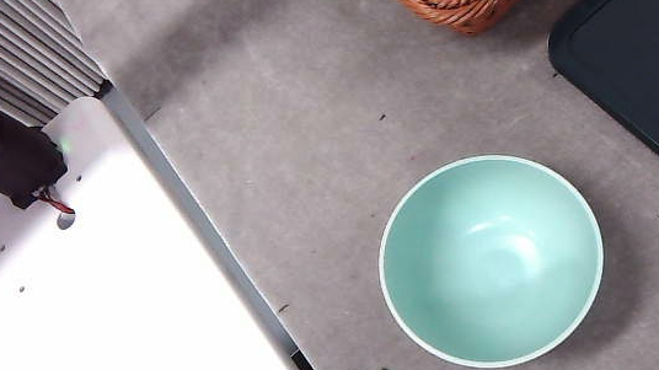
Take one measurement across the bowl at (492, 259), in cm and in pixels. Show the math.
Physical span: about 12.0 cm
Edge pixels: (379, 261), (603, 261)
Span in pixels = 603 - 379 = 224 px
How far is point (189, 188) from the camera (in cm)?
44.7
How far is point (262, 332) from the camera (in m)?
0.390
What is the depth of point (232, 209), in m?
0.429
